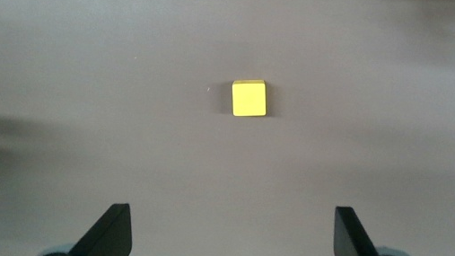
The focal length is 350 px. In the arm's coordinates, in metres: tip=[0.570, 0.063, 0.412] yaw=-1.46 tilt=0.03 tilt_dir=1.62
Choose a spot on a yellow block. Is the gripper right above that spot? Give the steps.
Yellow block: pixel (249, 98)
Spot straight below the gripper: (256, 100)
Offset right in the image ≈ -0.012 m
Offset up in the image ≈ 0.003 m
Image right, in the arm's axes = (cos(yaw), sin(yaw)) = (cos(-1.46), sin(-1.46)) = (0.111, -0.994)
Image up, in the arm's axes = (-sin(yaw), cos(yaw)) = (0.994, 0.111)
Move = offset right × image right + offset up × image up = -0.012 × (0.111, -0.994) + 0.003 × (0.994, 0.111) = (0.002, 0.012) m
Target = tip + move = (0.570, 0.063) + (0.002, 0.012) = (0.572, 0.075) m
Length of the move = √(0.002² + 0.012²) = 0.012 m
Lined up (within 0.02 m)? 0.012 < 0.02, so yes
